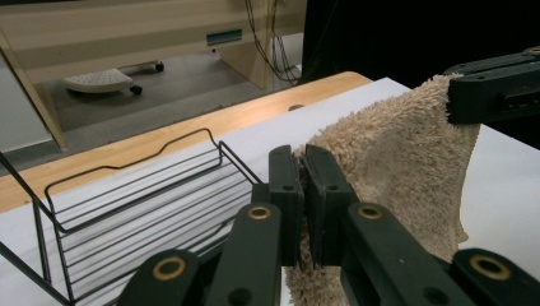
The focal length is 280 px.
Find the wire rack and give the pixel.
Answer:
[127,204]

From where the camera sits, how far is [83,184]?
375 millimetres

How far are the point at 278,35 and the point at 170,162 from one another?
1.476 metres

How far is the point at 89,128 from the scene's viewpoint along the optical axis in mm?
1406

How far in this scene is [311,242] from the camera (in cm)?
8.5

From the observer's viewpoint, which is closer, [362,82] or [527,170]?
[527,170]

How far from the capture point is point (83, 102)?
157.8 centimetres

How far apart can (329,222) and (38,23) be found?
53.77 inches

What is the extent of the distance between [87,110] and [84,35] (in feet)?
1.787

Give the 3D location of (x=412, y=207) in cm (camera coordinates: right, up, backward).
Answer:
(7.5, -2.9, -14.5)

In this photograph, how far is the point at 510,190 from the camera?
38.4cm

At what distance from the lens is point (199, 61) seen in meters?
2.100

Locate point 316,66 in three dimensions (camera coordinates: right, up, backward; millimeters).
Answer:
(270, 487, -1567)

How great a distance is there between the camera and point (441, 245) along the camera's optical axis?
0.162 metres

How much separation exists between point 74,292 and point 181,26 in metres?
1.318

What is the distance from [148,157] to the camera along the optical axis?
0.417 metres

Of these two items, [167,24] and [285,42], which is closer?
[167,24]

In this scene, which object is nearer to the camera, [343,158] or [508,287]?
[508,287]
